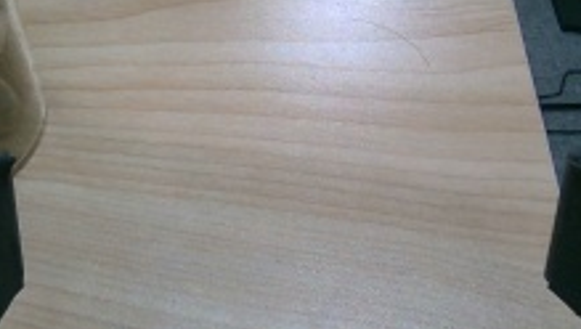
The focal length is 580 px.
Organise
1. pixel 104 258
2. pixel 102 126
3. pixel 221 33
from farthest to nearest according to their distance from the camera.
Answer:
pixel 221 33
pixel 102 126
pixel 104 258

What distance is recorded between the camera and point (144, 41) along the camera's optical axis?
0.173 m

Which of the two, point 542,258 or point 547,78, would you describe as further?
point 547,78

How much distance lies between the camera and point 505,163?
0.515 feet

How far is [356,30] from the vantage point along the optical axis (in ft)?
0.607

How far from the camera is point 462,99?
0.559 feet

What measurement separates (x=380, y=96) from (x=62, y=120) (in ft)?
0.292

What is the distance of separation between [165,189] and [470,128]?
0.278 ft

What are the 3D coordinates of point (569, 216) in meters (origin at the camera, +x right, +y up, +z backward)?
(0.042, -0.008, -0.091)

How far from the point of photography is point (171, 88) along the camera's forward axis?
16.1 centimetres

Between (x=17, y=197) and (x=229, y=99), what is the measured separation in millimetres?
62

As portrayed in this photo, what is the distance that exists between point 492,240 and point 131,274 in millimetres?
84

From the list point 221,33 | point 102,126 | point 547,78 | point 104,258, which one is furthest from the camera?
point 547,78

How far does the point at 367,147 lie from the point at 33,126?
0.284 feet

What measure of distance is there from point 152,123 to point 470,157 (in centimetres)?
8.5

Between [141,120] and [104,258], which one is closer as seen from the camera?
[104,258]

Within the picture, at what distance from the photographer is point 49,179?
0.138m

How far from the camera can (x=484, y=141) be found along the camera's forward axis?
161 mm

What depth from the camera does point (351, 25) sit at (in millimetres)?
187

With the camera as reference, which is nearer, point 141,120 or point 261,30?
point 141,120

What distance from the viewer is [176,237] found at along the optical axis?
133mm

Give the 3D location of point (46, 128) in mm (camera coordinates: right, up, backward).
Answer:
(-65, 10, -148)

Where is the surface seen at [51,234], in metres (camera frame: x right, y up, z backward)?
(-0.055, -0.016, -0.130)
